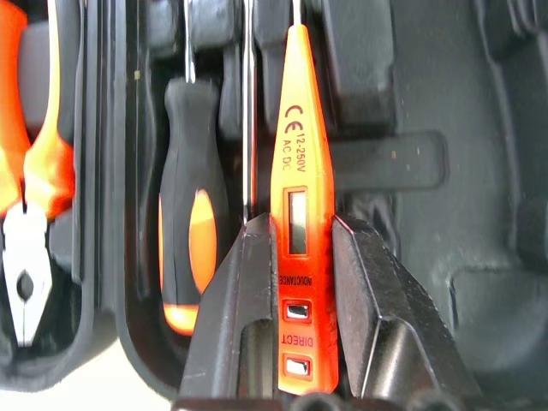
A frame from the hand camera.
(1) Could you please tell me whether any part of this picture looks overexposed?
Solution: Yes, the bottom-left corner.
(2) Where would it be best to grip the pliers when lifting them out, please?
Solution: By their insulated handles.
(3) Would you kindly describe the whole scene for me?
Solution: A black moulded tool case holds several hand tools in orange and black. An orange voltage tester sits between the dark gripper fingers, with a screwdriver beside it and pliers in the section on the left.
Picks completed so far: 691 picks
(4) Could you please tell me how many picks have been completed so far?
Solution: So far, 691 picks have been completed.
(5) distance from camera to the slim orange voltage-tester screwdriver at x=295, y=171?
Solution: 9.4cm
